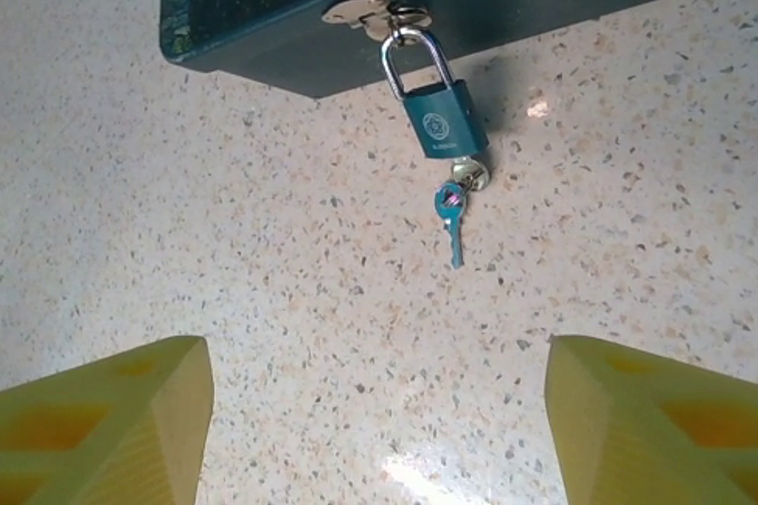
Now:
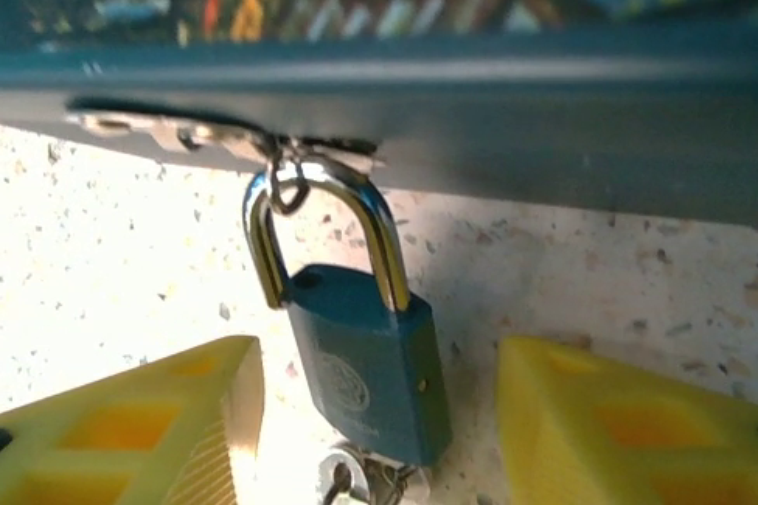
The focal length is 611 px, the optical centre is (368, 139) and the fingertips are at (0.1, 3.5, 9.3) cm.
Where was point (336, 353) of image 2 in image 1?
[429, 112]
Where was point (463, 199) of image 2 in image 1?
[475, 54]
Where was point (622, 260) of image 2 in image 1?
[548, 53]
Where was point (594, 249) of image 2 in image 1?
[535, 53]
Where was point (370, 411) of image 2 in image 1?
[450, 134]
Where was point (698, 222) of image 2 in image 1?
[572, 25]
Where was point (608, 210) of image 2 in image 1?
[536, 34]
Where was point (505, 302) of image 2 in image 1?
[505, 90]
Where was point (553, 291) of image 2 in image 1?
[523, 77]
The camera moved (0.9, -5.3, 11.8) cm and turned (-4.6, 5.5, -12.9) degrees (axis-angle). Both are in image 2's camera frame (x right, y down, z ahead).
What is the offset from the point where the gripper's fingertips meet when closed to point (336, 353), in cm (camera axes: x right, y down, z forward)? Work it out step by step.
In image 1: (429, 112)
Lens distortion: small
With the camera's turn undone = (429, 112) rotated by (4.6, -5.5, 12.9) degrees = (381, 71)
Parallax in y = 71 - 353 = -282 px
Pixels from centre = 71 - 139 = -68 px
Depth = (focal length * move down - pixels from centre * move ahead) / parallax = (611 * (-5.3) - (-68) * 11.8) / (-282) = (-3238.3 - (-802.4)) / (-282) = -2435.9 / (-282) = 8.6 cm
Right of the camera = (x - centre x) * depth / focal length = (336 - 368) * 8.6 / 611 = -0.5 cm
Down from the camera = (y - centre y) * depth / focal length = (353 - 139) * 8.6 / 611 = 3.0 cm
Offset = (right, down, depth) - fingertips = (-0.5, 3.0, 8.6) - (0.1, 3.5, 9.3) = (-0.6, -0.5, -0.7) cm
Would the fingertips close on that exact spot? yes
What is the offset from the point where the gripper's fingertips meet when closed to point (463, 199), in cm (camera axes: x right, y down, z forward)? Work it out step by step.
In image 1: (475, 54)
Lens distortion: small
With the camera's turn undone = (475, 54) rotated by (4.6, -5.5, 12.9) degrees = (438, 25)
Parallax in y = 25 - 199 = -174 px
Pixels from centre = 25 - 139 = -114 px
Depth = (focal length * move down - pixels from centre * move ahead) / parallax = (611 * (-5.3) - (-114) * 11.8) / (-174) = (-3238.3 - (-1345.2)) / (-174) = -1893.1 / (-174) = 10.9 cm
Right of the camera = (x - centre x) * depth / focal length = (463 - 368) * 10.9 / 611 = 1.7 cm
Down from the camera = (y - centre y) * depth / focal length = (199 - 139) * 10.9 / 611 = 1.1 cm
Offset = (right, down, depth) - fingertips = (1.7, 1.1, 10.9) - (0.1, 3.5, 9.3) = (1.6, -2.4, 1.6) cm
Would the fingertips close on that exact spot? no
